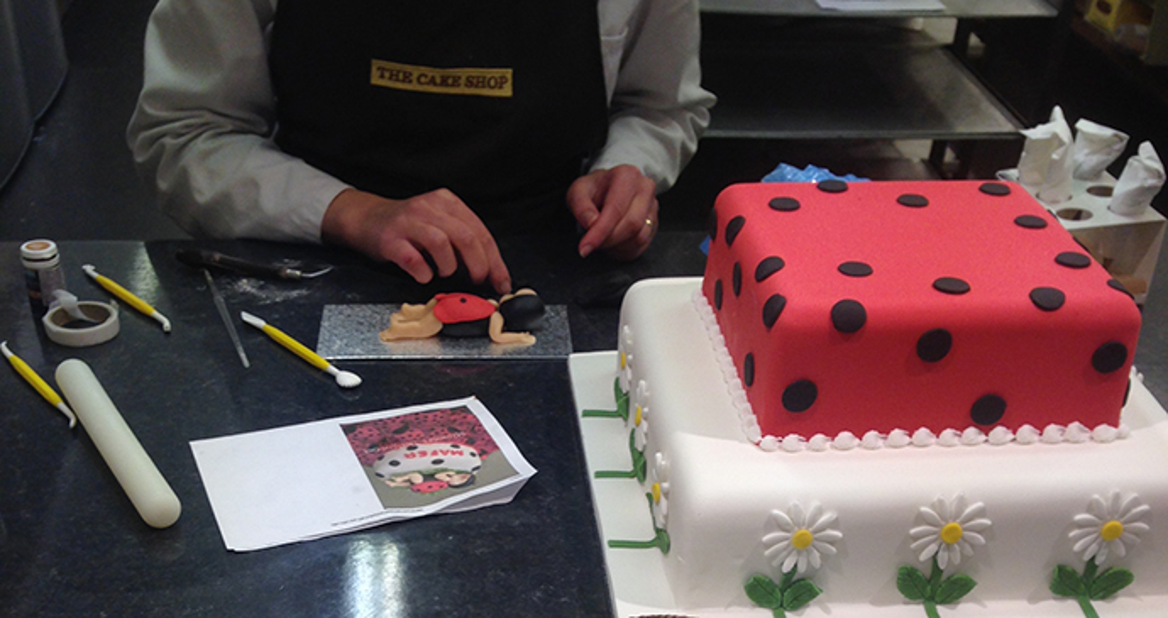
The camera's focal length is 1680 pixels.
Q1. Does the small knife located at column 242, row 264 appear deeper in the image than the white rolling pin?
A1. Yes.

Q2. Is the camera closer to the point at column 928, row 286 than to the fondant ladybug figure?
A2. Yes.

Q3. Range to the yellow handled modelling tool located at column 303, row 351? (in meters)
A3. About 1.46 metres.

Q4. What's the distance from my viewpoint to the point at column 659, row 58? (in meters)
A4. About 1.80 metres.

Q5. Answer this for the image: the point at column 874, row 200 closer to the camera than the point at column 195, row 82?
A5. Yes.

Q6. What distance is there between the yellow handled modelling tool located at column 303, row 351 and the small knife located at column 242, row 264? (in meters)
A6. About 0.17 metres.

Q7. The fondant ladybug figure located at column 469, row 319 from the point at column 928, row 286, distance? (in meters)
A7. About 0.46 metres.

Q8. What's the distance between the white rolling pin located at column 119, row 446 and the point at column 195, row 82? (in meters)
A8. About 0.49 metres.

